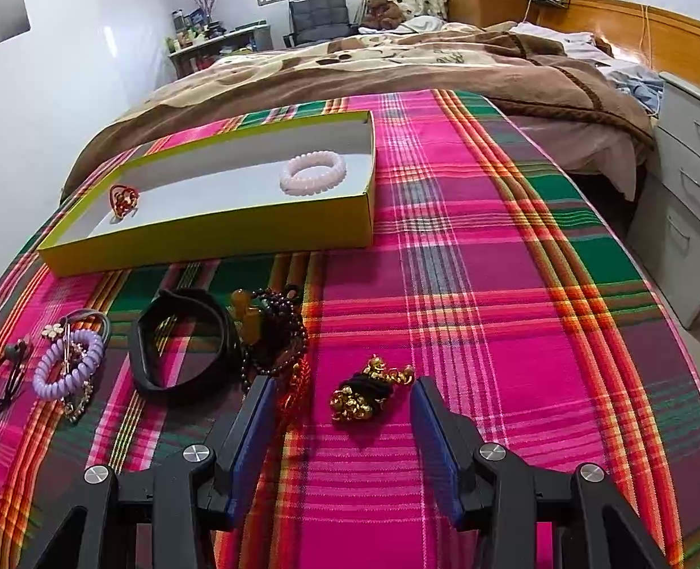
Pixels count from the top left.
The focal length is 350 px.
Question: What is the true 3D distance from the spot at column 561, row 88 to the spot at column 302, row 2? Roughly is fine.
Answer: 242 cm

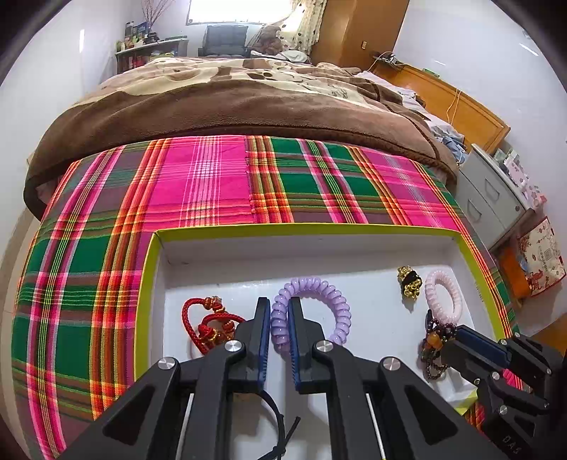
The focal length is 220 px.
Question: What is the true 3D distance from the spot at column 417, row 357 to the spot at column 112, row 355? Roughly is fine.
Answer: 21 cm

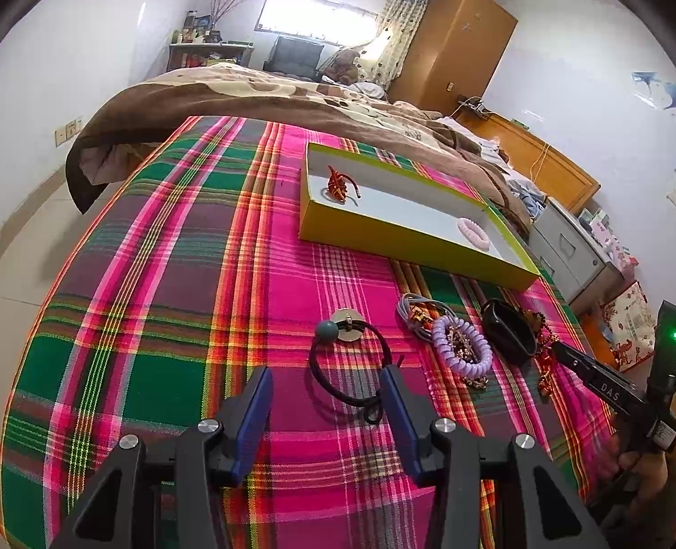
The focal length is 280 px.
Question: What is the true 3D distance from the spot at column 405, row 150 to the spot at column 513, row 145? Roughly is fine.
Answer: 133 cm

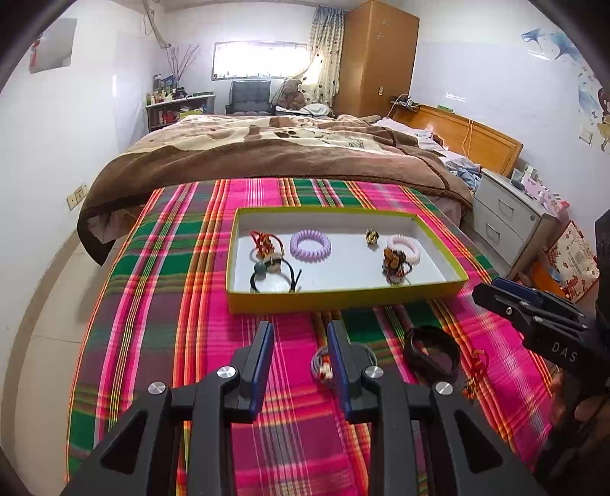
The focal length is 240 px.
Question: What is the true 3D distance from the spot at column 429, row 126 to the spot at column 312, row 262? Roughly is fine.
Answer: 203 cm

